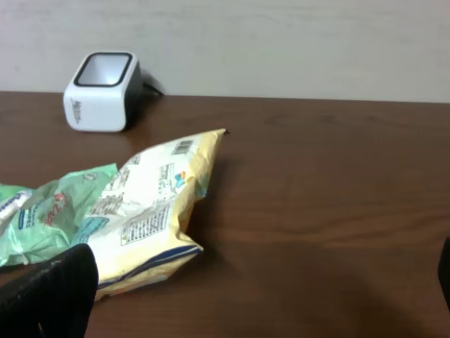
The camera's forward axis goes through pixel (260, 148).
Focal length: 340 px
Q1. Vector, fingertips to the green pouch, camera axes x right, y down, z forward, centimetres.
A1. (-18.0, 2.4, 18.8)

